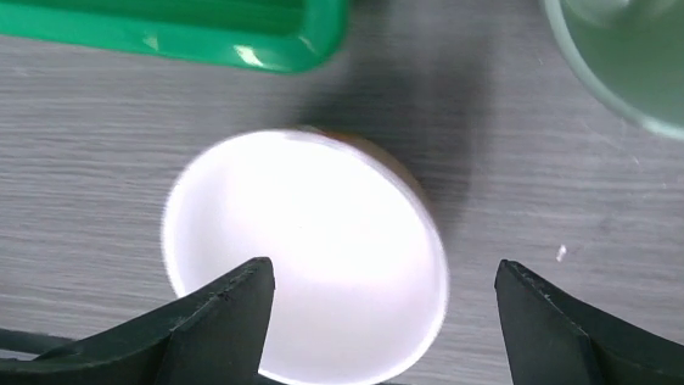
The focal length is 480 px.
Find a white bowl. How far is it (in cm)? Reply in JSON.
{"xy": [304, 251], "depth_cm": 23.7}
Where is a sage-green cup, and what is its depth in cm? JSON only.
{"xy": [663, 26], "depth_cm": 17.2}
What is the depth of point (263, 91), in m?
0.219
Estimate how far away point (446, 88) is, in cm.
20.4
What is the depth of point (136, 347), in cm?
7.7
